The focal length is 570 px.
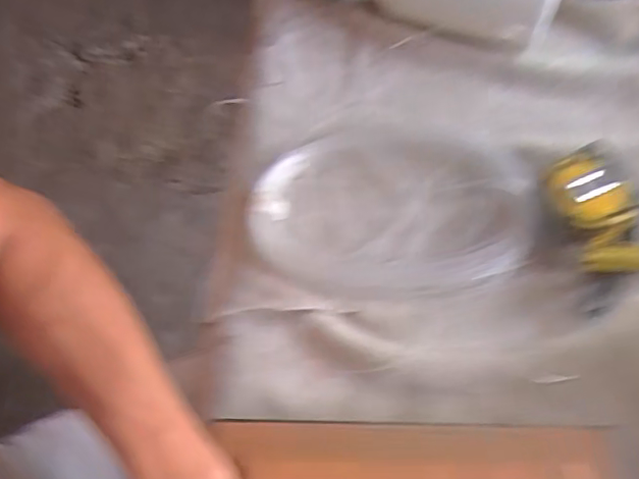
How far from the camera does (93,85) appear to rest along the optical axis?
62.25 inches

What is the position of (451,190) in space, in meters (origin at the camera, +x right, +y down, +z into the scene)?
(0.103, -0.039, 0.448)

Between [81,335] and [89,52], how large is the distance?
157.2cm

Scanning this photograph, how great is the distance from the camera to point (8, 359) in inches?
47.85

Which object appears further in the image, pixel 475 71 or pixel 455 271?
pixel 475 71

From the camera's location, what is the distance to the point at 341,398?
38.2cm

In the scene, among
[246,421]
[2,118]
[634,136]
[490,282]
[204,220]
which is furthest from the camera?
[2,118]

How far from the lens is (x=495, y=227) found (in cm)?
42.6

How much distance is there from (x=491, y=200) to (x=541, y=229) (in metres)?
0.04

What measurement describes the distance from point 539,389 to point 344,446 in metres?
0.13

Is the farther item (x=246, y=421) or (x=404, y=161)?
(x=404, y=161)

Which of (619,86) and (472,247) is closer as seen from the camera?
(472,247)

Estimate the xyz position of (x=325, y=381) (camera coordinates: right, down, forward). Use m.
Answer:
(0.004, 0.097, 0.389)

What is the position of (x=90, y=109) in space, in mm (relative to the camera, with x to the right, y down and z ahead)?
(-650, -368, 1579)

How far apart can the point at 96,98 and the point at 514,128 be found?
1.38m

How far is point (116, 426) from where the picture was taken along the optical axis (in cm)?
31.5

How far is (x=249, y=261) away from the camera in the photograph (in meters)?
0.44

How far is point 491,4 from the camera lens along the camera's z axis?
50.5 cm

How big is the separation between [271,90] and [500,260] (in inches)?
9.97

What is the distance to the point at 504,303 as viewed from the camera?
1.354 feet

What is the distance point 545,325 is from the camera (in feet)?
1.31

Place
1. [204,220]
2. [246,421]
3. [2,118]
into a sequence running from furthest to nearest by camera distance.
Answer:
[2,118]
[204,220]
[246,421]

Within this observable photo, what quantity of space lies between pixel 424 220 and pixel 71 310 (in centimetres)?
25.6
